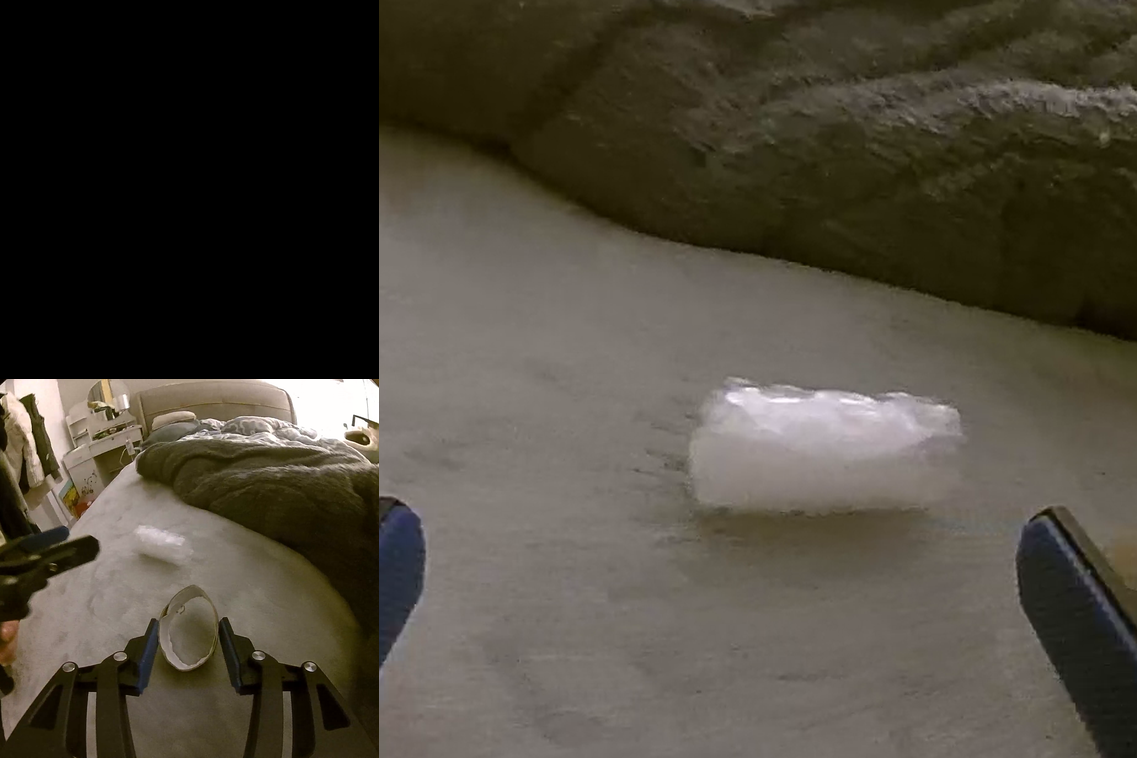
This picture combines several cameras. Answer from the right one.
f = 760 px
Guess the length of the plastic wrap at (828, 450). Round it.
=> From one end to the other, the plastic wrap at (828, 450) is roughly 3 inches.
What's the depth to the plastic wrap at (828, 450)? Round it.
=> The plastic wrap at (828, 450) has a depth from the camera of 7 inches.
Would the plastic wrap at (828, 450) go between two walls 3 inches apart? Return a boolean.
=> true
